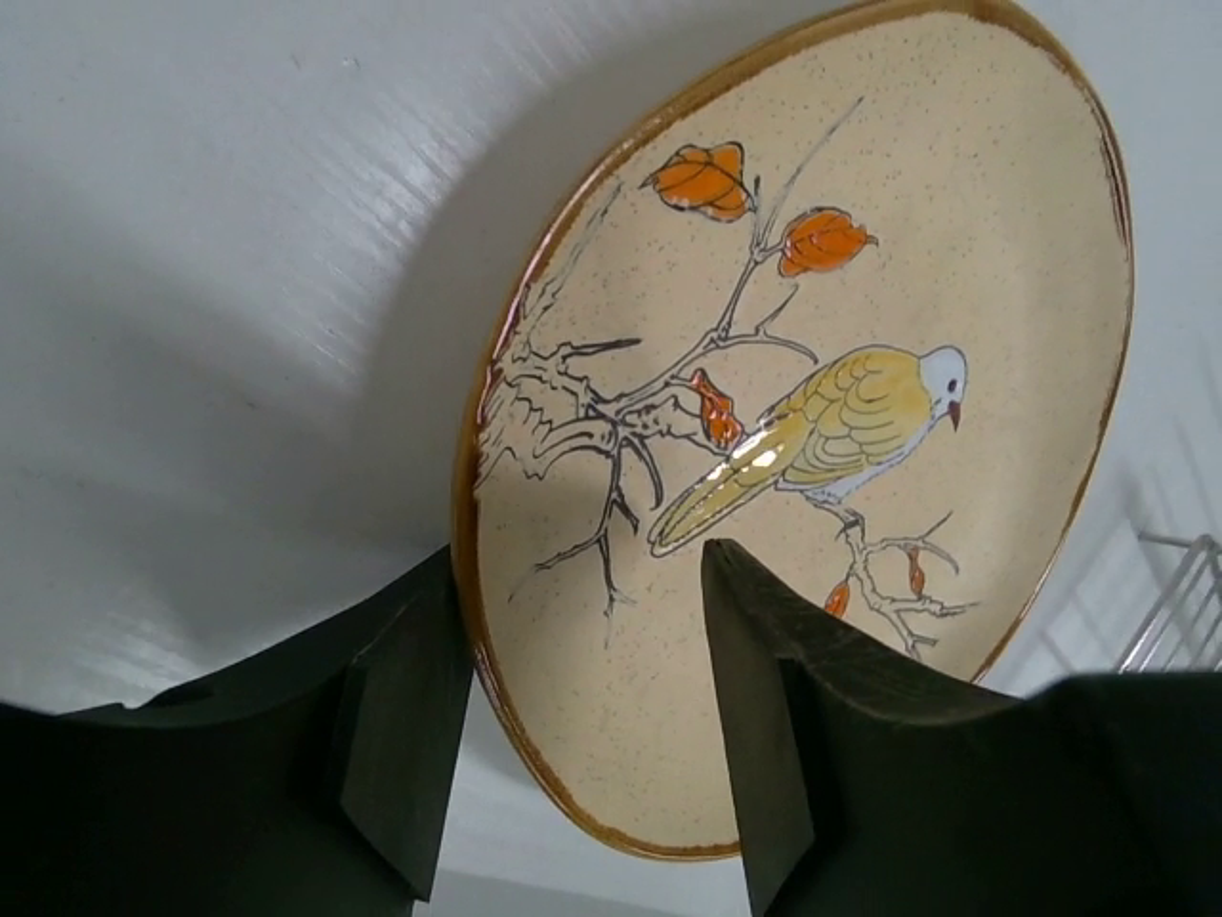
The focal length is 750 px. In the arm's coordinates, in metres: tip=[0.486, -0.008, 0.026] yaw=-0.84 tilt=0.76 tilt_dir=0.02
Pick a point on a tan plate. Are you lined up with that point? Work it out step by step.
Tan plate: pixel (816, 329)
Going straight down, the gripper lands at: (587, 550)
Offset right in the image ≈ 0.047 m
Offset up in the image ≈ 0.041 m
Image right, in the arm's axes = (cos(yaw), sin(yaw)) = (cos(-0.84), sin(-0.84)) = (0.667, -0.745)
Image up, in the arm's axes = (-sin(yaw), cos(yaw)) = (0.745, 0.667)
Move = offset right · image right + offset up · image up = 0.047 · (0.667, -0.745) + 0.041 · (0.745, 0.667) = (0.062, -0.008) m
Target = tip + move = (0.486, -0.008) + (0.062, -0.008) = (0.548, -0.016) m
Length of the move = √(0.062² + (-0.008)²) = 0.063 m
Lined up (within 0.02 m)? 0.063 ≥ 0.02, so no
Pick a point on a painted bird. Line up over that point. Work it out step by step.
Painted bird: pixel (860, 415)
Going straight down, the gripper lands at: (587, 550)
Offset right in the image ≈ 0.063 m
Offset up in the image ≈ 0.021 m
Image right, in the arm's axes = (cos(yaw), sin(yaw)) = (cos(-0.84), sin(-0.84)) = (0.667, -0.745)
Image up, in the arm's axes = (-sin(yaw), cos(yaw)) = (0.745, 0.667)
Move = offset right · image right + offset up · image up = 0.063 · (0.667, -0.745) + 0.021 · (0.745, 0.667) = (0.058, -0.033) m
Target = tip + move = (0.486, -0.008) + (0.058, -0.033) = (0.544, -0.041) m
Length of the move = √(0.058² + (-0.033)²) = 0.067 m
Lined up before the move (within 0.02 m)? 0.067 ≥ 0.02, so no
